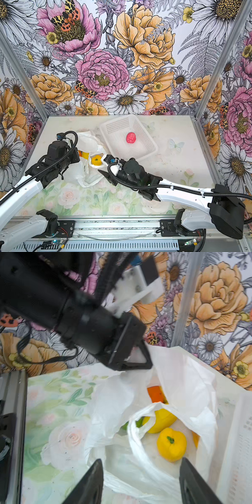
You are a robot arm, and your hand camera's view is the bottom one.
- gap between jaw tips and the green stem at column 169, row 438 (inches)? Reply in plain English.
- The Euclidean distance from the gripper fingertips to the green stem at column 169, row 438 is 8.8 in.
